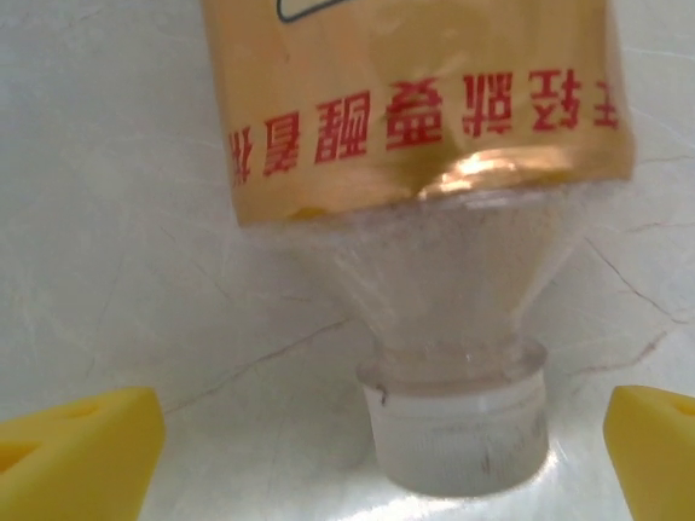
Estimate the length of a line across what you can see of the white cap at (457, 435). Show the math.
True span ≈ 2.7 cm
Endpoints: (376, 445), (546, 426)
Apparent span = √((546 - 376)² + (445 - 426)²) = 171 px
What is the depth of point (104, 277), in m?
0.105
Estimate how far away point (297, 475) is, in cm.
10.9
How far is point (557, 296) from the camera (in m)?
0.119
